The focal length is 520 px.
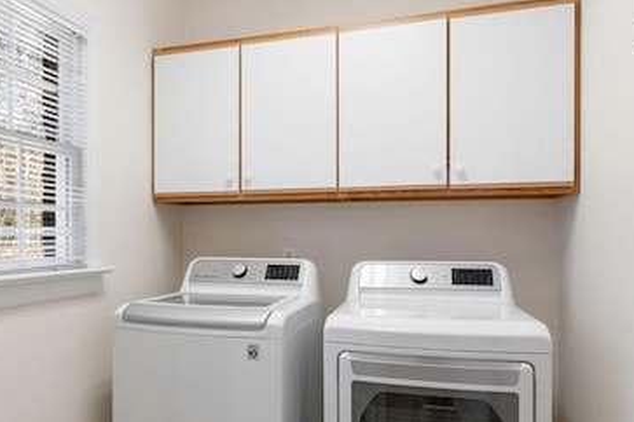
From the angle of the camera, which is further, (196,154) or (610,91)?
(196,154)

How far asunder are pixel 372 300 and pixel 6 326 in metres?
1.39

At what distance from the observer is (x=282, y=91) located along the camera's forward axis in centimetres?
238

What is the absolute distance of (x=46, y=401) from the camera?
1779 mm

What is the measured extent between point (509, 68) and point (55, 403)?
2.16 meters

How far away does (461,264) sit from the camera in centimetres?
227

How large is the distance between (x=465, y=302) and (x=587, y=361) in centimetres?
46

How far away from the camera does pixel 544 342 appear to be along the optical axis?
160cm

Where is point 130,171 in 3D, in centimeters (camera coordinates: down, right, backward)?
(-18, -87, -234)

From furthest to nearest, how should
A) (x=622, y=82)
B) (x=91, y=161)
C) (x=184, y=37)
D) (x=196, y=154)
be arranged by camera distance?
(x=184, y=37) > (x=196, y=154) > (x=91, y=161) > (x=622, y=82)

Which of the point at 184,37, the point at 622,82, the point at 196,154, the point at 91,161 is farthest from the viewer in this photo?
the point at 184,37

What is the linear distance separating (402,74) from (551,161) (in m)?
0.68

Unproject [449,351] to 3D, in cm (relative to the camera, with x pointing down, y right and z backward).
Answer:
(43, 40, -163)

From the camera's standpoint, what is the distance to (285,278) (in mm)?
2371

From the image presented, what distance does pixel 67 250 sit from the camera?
1975mm

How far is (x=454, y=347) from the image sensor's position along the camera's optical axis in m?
1.63

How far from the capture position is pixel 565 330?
235 centimetres

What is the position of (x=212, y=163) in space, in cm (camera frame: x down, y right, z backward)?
(-23, -50, -244)

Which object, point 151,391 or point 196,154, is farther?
point 196,154

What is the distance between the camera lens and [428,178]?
221 centimetres

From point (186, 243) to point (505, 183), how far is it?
1658mm

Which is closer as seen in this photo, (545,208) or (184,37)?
(545,208)

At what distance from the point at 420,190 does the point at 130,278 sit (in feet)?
4.40
